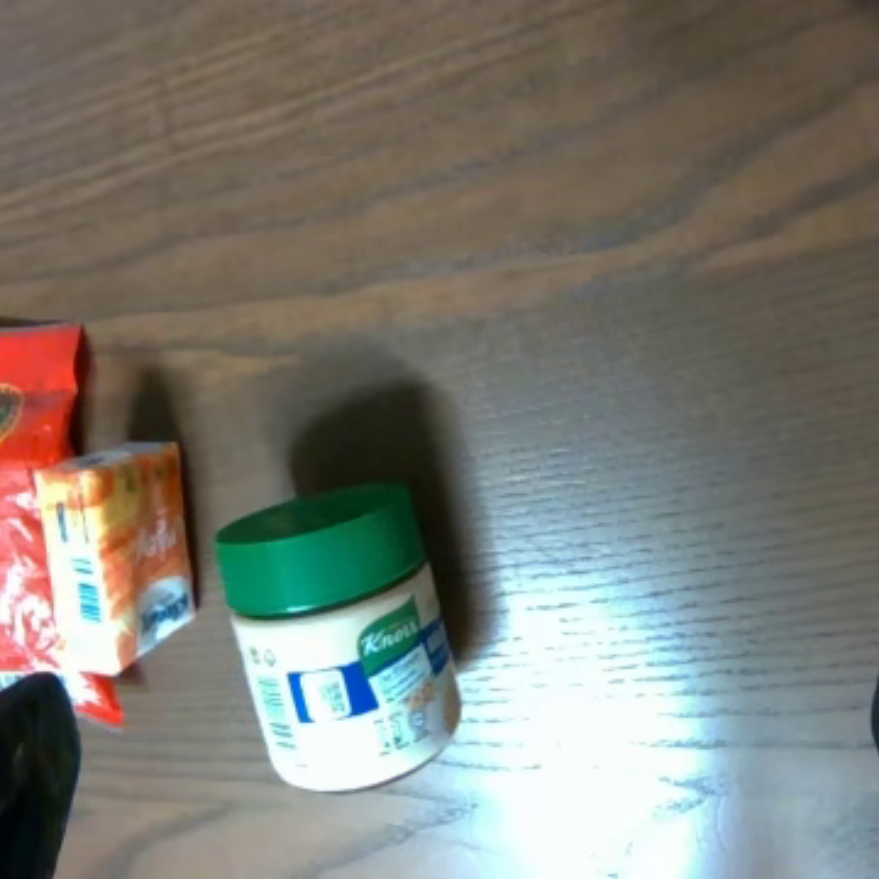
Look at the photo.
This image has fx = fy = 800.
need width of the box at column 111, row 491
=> A grasp on the box at column 111, row 491 requires a jaw opening of about 4.8 cm.
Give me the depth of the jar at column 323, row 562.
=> The depth of the jar at column 323, row 562 is 23.1 cm.
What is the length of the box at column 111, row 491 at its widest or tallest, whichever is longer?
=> Lengthwise, the box at column 111, row 491 comes in at around 7.5 cm.
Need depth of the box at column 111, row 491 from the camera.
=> From the viewpoint of this photo, the box at column 111, row 491 is 27.5 cm away.
